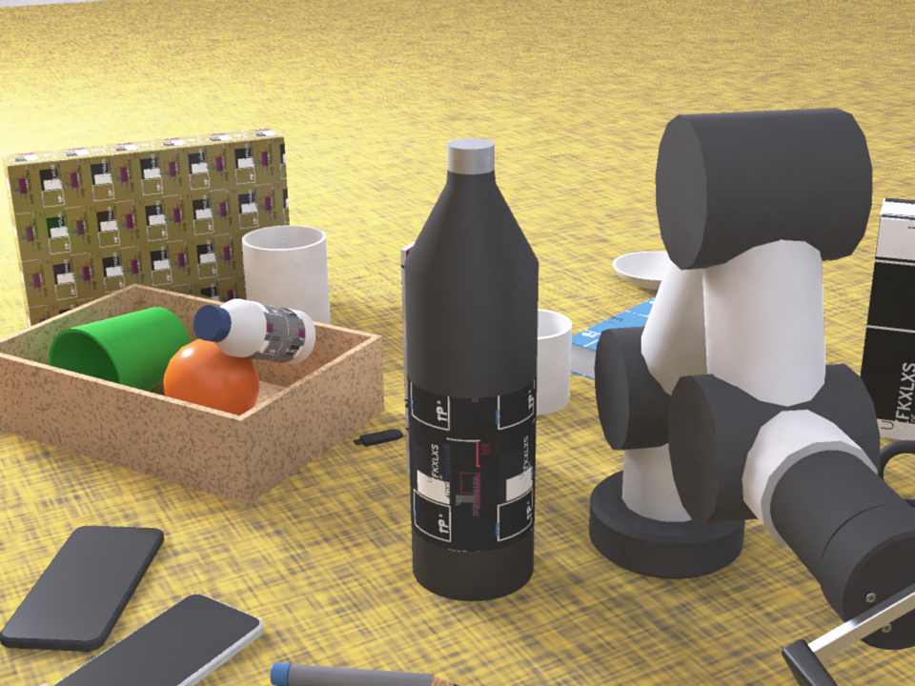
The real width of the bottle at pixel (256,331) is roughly 4.6 centimeters.
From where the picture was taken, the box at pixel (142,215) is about 129.2 centimeters away.
